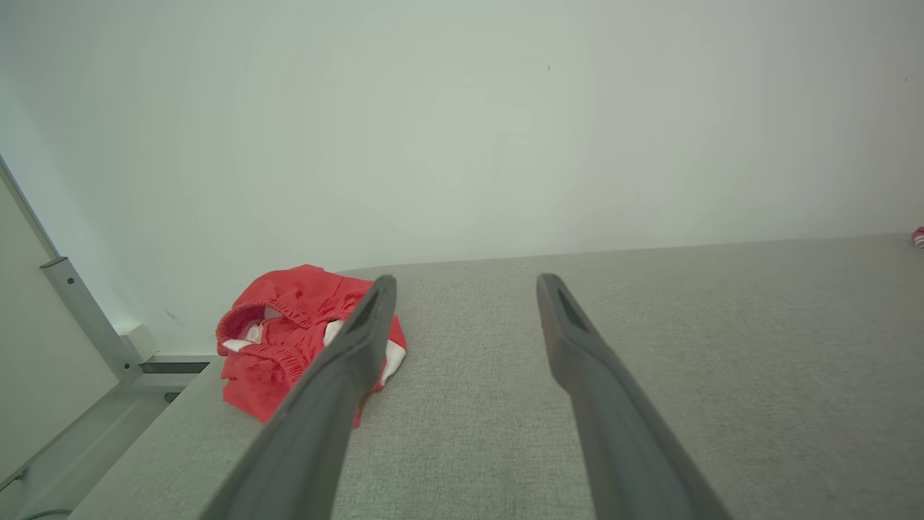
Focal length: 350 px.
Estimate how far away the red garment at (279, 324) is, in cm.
37.0
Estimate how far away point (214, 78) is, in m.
0.58
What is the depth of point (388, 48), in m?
0.54
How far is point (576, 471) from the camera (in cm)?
21.6
